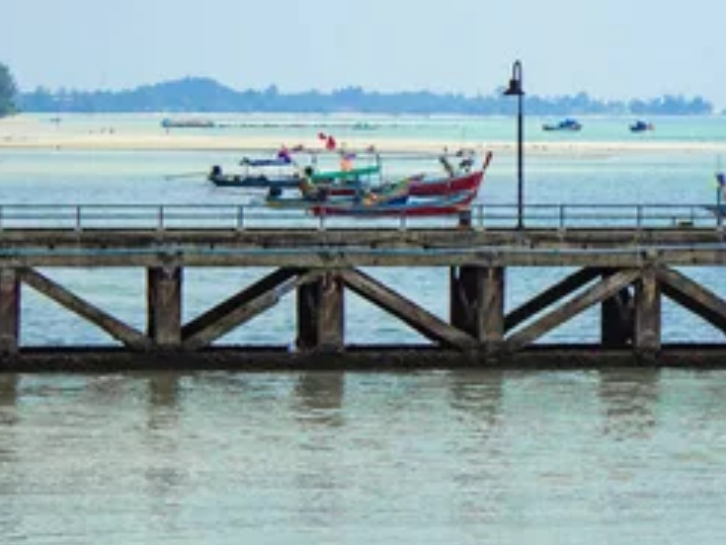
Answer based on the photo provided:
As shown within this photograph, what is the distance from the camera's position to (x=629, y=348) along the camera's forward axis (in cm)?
5267

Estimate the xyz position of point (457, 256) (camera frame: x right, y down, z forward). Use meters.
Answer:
(2.08, -0.36, 51.09)

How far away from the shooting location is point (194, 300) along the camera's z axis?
7836cm

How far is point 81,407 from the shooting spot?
4638 centimetres

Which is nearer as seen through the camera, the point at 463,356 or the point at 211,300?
the point at 463,356

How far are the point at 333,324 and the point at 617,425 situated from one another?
9.00 m

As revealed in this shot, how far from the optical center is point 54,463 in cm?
4003

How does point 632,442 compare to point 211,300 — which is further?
point 211,300

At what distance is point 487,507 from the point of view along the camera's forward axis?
120 feet

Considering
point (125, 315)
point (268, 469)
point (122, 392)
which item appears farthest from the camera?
point (125, 315)

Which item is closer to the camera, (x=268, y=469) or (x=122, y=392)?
(x=268, y=469)

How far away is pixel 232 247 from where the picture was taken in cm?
5102

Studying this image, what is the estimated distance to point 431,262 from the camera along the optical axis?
5094 centimetres

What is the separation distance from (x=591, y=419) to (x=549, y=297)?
391 inches

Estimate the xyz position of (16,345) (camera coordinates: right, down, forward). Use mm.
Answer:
(-7547, 1578, 51176)

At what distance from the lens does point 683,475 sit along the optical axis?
39.5 meters

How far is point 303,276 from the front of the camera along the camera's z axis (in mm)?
51364

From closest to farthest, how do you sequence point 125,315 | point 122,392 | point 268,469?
point 268,469 < point 122,392 < point 125,315

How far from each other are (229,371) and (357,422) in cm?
718

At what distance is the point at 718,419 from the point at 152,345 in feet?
42.3

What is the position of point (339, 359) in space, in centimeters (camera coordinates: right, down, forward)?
(-52, 193, 5156)

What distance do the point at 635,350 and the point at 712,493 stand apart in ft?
46.6

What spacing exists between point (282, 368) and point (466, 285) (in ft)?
15.8
